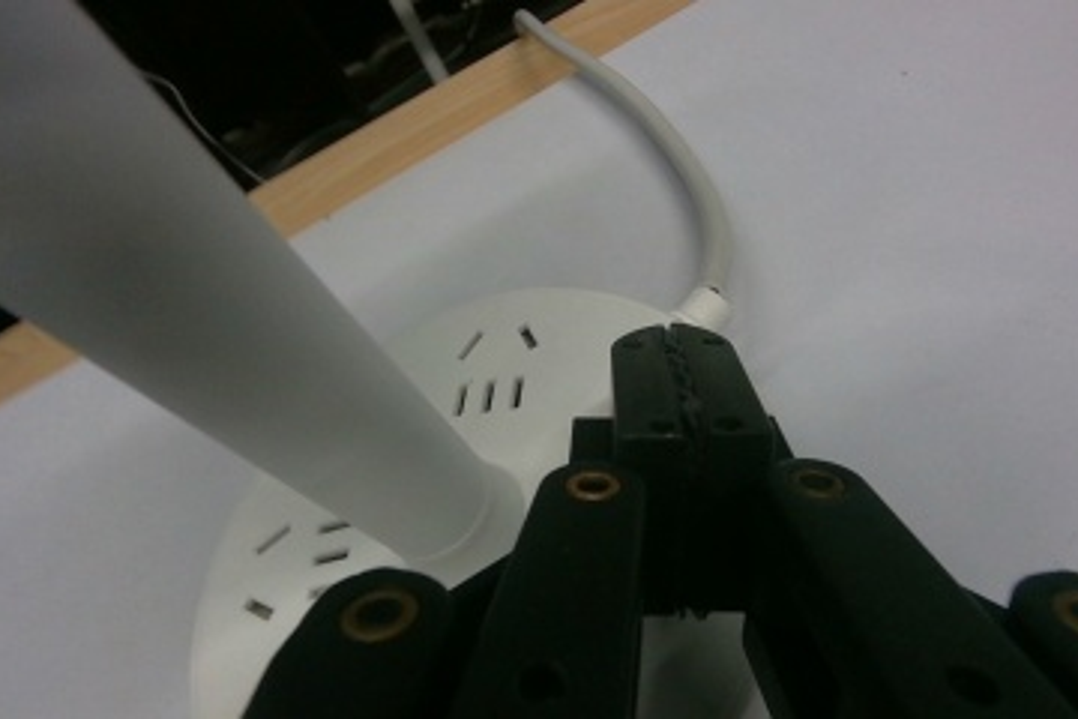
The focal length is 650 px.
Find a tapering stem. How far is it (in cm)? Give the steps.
Location: (196, 283)
Endpoints: (116, 376), (275, 234)
Size in the image = sqrt((275 - 116)**2 + (376 - 234)**2) = 213 px
Real size ~ 2.1 cm
Depth = focal length * real size / size in the image = 650 * 2.1 / 213 = 6.4 cm
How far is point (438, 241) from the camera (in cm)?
22.6
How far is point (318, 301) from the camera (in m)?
0.076
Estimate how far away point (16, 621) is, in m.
0.184
